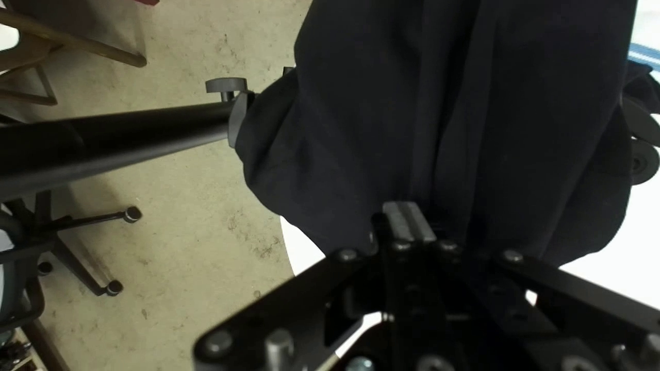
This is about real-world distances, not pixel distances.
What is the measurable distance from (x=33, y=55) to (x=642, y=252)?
1.412 meters

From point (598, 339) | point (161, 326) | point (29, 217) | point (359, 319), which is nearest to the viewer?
point (598, 339)

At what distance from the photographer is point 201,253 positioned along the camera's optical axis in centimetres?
150.8

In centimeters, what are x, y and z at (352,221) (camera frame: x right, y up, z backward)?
(1.3, -2.1, -22.0)

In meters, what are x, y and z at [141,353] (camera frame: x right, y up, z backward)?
(-0.865, -0.768, -1.731)

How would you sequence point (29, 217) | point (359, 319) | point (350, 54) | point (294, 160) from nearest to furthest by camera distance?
point (359, 319) < point (350, 54) < point (294, 160) < point (29, 217)

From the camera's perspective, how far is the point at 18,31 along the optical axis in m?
1.004

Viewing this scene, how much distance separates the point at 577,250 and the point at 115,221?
1.719 metres

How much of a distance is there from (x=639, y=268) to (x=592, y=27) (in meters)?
0.408

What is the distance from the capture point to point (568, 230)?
7.35 inches

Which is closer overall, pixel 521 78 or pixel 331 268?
pixel 331 268

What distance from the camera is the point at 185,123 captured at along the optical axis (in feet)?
0.759

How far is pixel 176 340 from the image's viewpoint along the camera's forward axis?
165.7cm

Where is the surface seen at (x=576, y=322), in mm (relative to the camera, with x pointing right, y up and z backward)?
(69, -38, -105)

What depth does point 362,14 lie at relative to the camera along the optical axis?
0.185 meters

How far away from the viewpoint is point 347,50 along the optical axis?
194 millimetres

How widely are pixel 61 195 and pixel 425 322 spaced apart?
1.907 metres

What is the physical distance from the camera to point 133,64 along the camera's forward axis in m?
1.325

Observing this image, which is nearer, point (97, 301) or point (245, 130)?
point (245, 130)

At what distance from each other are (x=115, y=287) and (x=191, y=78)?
0.976 metres

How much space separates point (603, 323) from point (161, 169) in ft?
5.038

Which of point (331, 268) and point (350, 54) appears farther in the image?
point (350, 54)

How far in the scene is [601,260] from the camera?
44.7 cm
